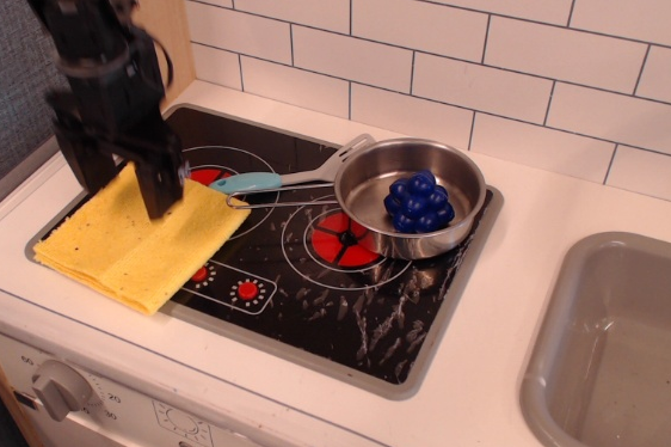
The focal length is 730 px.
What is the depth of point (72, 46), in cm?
38.6
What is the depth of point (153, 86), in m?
0.437
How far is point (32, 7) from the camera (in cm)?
37.3
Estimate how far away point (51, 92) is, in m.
0.451
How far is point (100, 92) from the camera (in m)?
0.403
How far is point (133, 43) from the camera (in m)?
0.410
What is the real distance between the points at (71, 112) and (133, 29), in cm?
6.5
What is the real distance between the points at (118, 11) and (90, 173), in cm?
13.5
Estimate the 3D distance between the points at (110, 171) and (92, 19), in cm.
14.2
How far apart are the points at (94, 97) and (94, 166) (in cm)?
8.2
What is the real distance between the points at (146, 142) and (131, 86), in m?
0.034
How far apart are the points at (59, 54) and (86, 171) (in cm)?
9.5
